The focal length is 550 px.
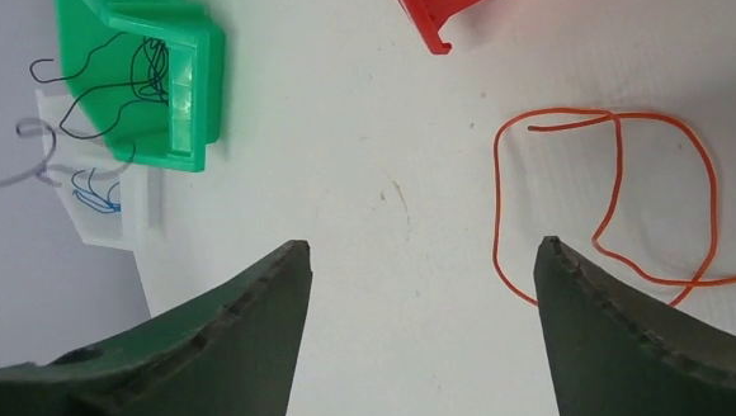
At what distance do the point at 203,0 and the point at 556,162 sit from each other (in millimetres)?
344

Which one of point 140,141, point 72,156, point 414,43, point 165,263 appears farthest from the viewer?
point 165,263

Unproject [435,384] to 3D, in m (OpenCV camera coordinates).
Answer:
(0.042, 0.108, 0.336)

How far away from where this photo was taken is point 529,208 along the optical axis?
9.72 inches

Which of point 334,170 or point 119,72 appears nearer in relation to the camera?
point 334,170

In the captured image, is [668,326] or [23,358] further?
[23,358]

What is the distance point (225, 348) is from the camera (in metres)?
0.09

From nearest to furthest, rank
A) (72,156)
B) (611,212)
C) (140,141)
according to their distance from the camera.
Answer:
1. (611,212)
2. (140,141)
3. (72,156)

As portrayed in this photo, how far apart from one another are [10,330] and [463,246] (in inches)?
29.12

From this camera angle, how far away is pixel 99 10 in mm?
404

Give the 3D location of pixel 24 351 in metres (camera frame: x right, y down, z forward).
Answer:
(-0.458, 0.192, 0.797)

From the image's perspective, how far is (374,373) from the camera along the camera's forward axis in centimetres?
38.6

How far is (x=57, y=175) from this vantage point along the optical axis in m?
0.69

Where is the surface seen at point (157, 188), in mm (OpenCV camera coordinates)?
(-231, -23, 637)

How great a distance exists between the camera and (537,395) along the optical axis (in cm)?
27.2

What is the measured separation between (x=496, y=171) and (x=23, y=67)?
2.612ft

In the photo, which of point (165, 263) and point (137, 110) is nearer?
point (137, 110)

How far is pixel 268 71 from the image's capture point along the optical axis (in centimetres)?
40.1

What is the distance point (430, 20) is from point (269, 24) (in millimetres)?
211

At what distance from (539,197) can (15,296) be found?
30.99 inches

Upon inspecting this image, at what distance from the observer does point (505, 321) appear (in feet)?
0.91

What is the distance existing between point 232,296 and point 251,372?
14 millimetres

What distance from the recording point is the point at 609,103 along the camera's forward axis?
20.4 centimetres
